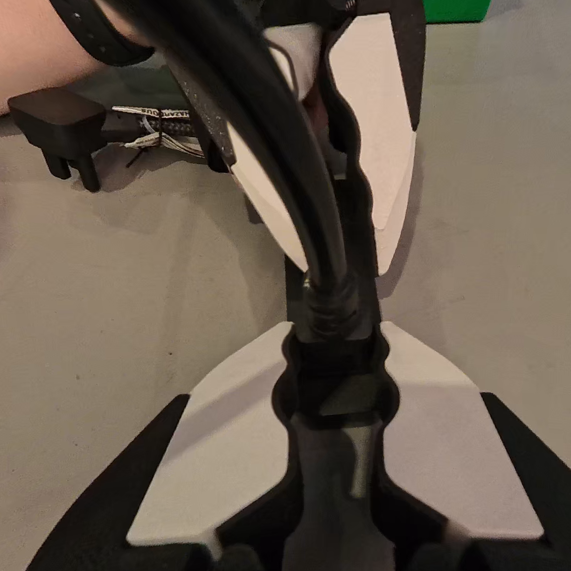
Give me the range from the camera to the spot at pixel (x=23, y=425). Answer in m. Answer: ~0.171 m.
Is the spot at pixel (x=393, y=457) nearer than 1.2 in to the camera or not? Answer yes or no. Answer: No.
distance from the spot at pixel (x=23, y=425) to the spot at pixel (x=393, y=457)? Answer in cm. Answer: ~16.9 cm.
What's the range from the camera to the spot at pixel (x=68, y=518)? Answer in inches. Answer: ~2.6 in.
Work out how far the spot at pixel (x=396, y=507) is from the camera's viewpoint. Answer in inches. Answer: ~2.4 in.
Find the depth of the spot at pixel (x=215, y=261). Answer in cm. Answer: ~20.8 cm.
